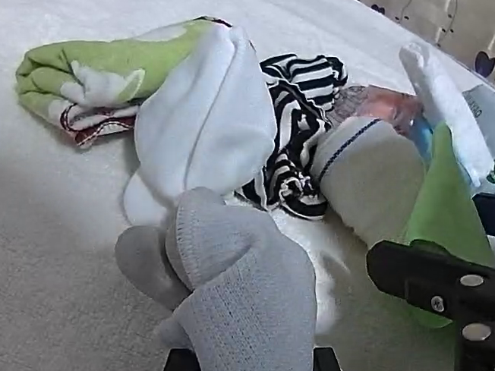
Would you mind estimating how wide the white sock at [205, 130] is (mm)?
48

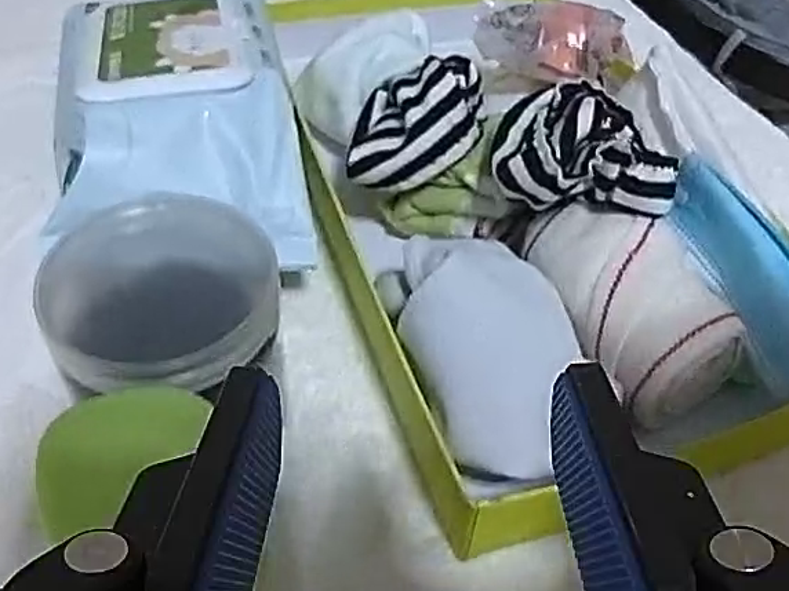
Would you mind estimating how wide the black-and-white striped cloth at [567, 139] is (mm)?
56

